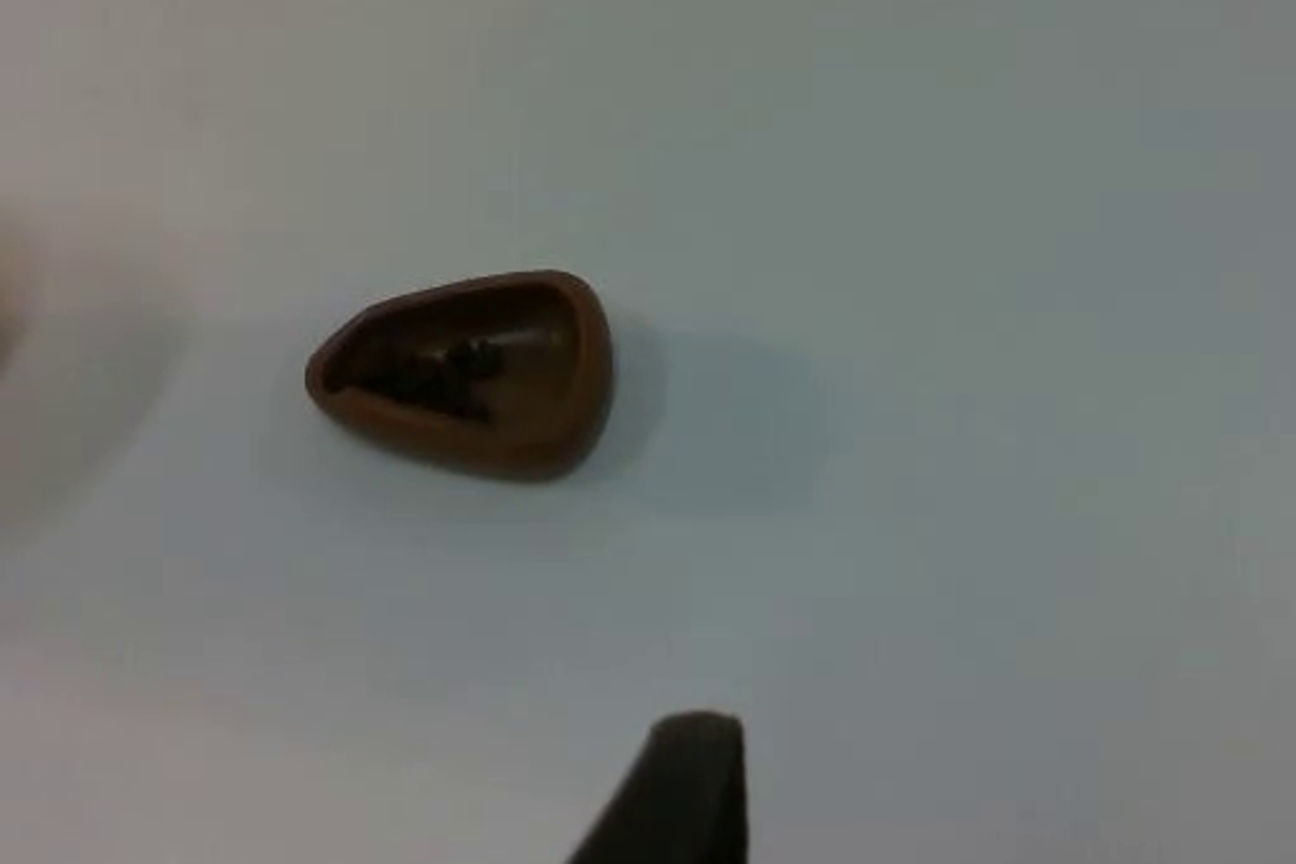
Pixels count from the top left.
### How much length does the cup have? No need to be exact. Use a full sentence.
Along its longest axis, the cup measures 0.10 m.

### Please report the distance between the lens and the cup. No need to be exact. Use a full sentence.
Looking through the camera, the cup is about 0.50 m away.

